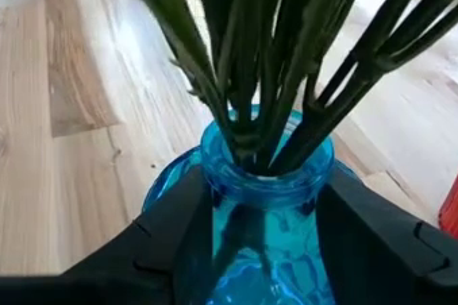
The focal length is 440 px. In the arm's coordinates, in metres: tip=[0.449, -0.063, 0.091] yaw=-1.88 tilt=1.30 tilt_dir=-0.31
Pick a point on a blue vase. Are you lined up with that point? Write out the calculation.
Blue vase: pixel (265, 270)
Spot straight below the gripper: below the image
Offset right in the image ≈ -0.001 m
Offset up in the image ≈ -0.020 m, after correcting for the viewing angle (in raw pixels, the point is above the landing spot)
Image right, in the arm's axes = (cos(yaw), sin(yaw)) = (cos(-1.88), sin(-1.88)) = (-0.304, -0.953)
Image up, in the arm's axes = (-sin(yaw), cos(yaw)) = (0.953, -0.304)
Move = offset right * image right + offset up * image up = -0.001 * (-0.304, -0.953) + (-0.020) * (0.953, -0.304) = (-0.019, 0.007) m
New position = tip + move = (0.449, -0.063) + (-0.019, 0.007) = (0.430, -0.056) m
Distance to move = sqrt((-0.019)^2 + 0.007^2) = 0.02025 m
Lined up (within 0.02 m)? 0.02025 >= 0.02, so no
